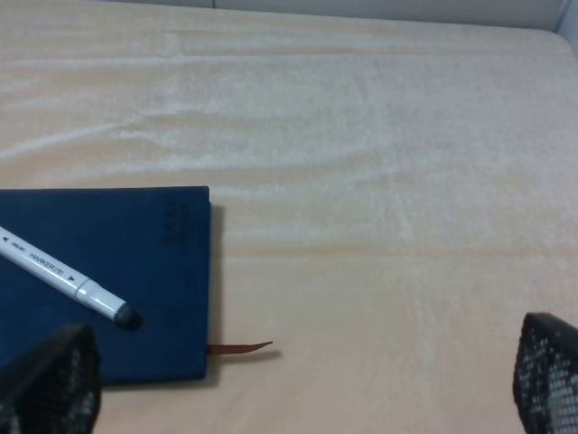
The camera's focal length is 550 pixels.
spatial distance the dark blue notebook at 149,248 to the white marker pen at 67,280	6 centimetres
